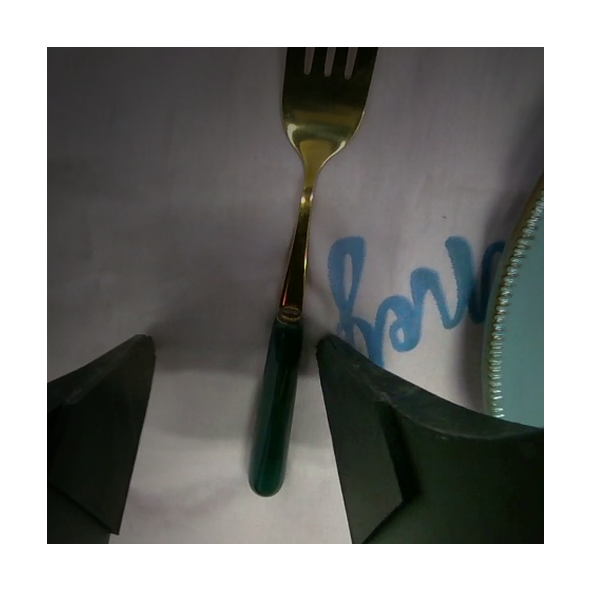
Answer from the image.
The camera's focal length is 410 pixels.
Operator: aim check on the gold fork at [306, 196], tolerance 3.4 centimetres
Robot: no
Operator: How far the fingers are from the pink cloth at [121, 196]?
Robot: roughly 6.3 centimetres
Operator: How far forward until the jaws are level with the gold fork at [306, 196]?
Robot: roughly 1.9 centimetres
